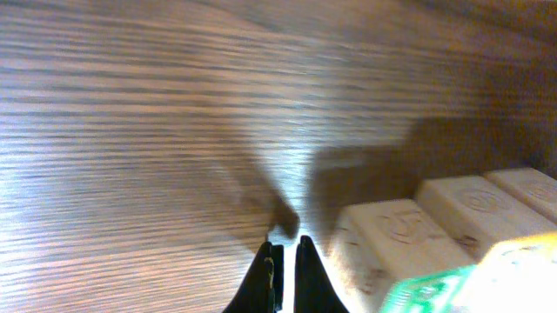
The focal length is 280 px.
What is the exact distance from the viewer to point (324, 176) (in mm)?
89

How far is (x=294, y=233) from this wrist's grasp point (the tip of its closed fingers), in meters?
0.010

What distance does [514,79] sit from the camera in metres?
0.091

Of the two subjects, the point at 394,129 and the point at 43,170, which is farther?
the point at 394,129

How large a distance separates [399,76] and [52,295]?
0.390ft

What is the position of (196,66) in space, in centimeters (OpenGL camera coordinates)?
(-1.8, 2.0, -6.2)

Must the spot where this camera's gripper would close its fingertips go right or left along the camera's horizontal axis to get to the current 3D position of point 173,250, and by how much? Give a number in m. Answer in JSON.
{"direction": "left", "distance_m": 0.032}

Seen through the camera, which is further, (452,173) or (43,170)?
(452,173)

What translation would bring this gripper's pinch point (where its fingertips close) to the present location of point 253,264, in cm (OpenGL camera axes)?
(-0.6, 0.5, 2.0)

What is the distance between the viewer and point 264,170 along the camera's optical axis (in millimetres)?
81

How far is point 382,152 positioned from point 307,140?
0.090 ft

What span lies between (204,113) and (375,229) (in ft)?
0.202

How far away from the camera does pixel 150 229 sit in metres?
0.080

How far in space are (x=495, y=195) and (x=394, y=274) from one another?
0.185 ft

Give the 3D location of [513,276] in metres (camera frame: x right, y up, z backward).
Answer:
(0.076, -0.038, -0.090)

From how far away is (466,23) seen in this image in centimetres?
7.5

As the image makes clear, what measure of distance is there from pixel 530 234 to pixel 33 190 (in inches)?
5.32

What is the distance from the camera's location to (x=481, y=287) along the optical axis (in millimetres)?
87

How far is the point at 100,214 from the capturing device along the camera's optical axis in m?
0.074

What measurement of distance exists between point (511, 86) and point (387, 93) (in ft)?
0.158

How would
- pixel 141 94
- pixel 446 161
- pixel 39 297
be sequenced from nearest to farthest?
pixel 141 94
pixel 39 297
pixel 446 161

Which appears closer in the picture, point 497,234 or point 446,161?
point 497,234

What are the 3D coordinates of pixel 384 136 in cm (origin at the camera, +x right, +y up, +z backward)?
(3.3, 0.6, -8.8)

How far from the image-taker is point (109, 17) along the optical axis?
5.3 cm

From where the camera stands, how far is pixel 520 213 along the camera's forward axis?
0.092 m

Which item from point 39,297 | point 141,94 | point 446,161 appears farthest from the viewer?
point 446,161
